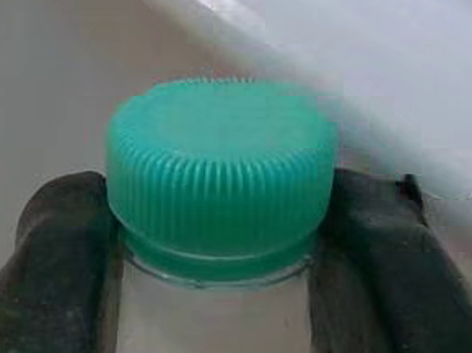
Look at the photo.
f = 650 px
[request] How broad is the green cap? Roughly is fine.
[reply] 28 mm
